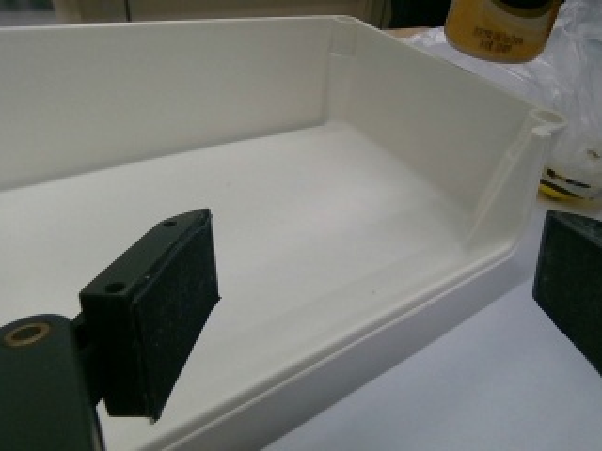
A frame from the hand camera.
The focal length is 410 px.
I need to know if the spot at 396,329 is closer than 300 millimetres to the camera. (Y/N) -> Y
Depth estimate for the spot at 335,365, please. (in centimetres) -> 16.7 centimetres from the camera.
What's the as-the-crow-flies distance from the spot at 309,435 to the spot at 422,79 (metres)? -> My estimate is 0.219 metres.
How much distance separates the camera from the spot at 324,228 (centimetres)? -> Roughly 24.1 centimetres from the viewpoint.
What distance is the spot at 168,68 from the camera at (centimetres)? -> Estimated at 26.1 centimetres.
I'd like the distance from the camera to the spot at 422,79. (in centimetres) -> 26.2 centimetres from the camera.
